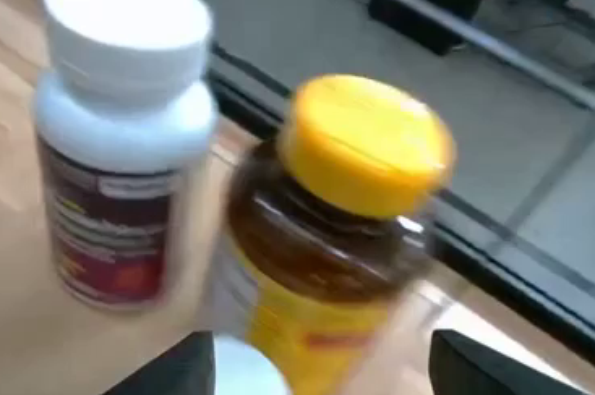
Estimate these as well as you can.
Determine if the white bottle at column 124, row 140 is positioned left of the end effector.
Yes
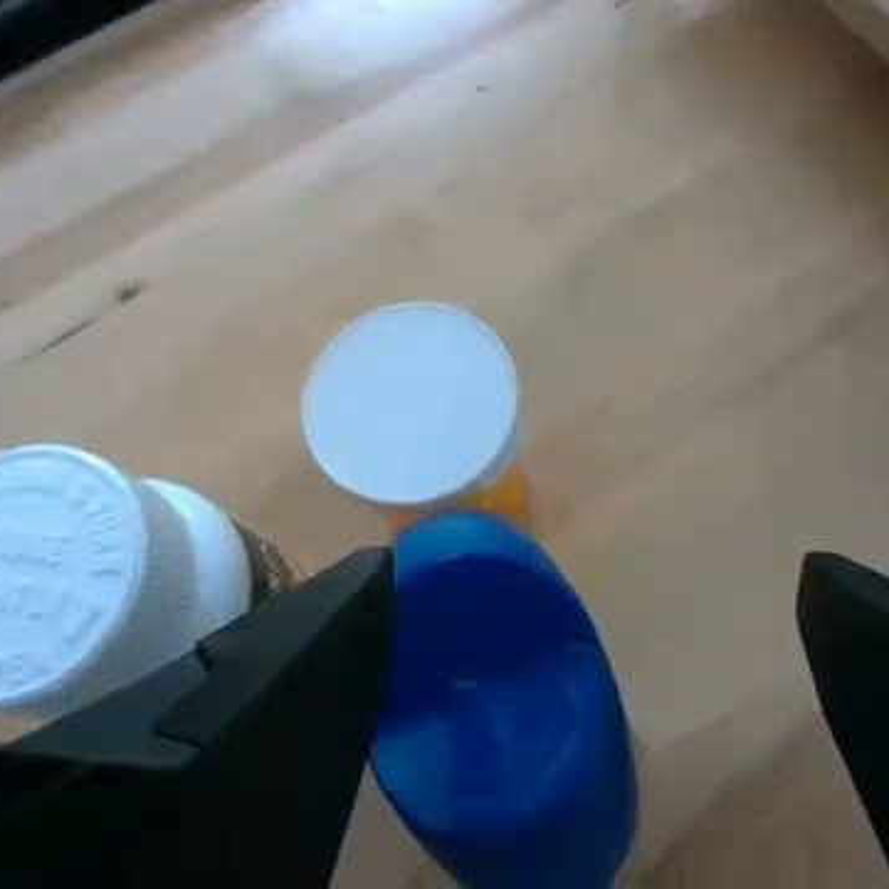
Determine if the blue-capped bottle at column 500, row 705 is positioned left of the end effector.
Yes
